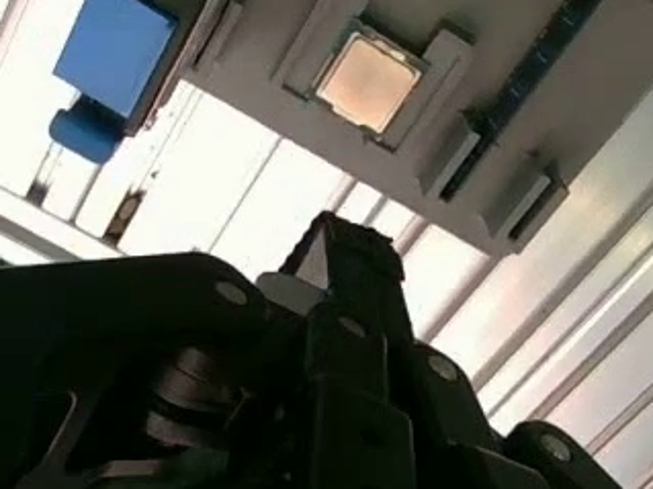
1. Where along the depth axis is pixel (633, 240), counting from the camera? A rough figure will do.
388 mm
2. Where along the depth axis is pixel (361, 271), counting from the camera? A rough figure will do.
157 mm
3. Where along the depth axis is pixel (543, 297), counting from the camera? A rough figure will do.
402 mm
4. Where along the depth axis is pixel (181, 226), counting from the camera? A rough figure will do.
387 mm
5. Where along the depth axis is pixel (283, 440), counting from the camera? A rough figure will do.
105 mm
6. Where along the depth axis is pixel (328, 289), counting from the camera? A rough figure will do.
145 mm
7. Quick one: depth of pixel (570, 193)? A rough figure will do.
377 mm
